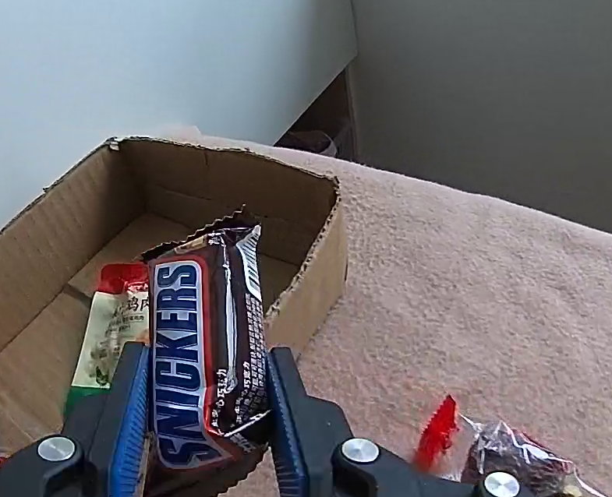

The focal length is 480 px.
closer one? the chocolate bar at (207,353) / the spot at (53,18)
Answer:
the chocolate bar at (207,353)
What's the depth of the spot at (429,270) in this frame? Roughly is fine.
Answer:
26 cm
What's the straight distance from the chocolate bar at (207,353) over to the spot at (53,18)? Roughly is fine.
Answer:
30 cm
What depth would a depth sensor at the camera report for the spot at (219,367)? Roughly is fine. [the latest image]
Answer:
10 cm
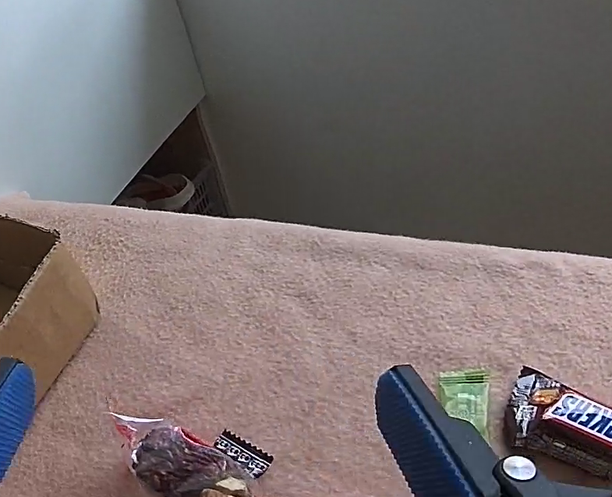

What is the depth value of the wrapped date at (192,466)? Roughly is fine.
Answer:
16 cm
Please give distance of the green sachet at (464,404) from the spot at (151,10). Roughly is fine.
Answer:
65 cm
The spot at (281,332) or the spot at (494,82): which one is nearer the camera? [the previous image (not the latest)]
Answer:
the spot at (281,332)
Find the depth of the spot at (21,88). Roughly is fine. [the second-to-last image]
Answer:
28 cm
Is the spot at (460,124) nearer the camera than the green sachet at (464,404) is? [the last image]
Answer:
no
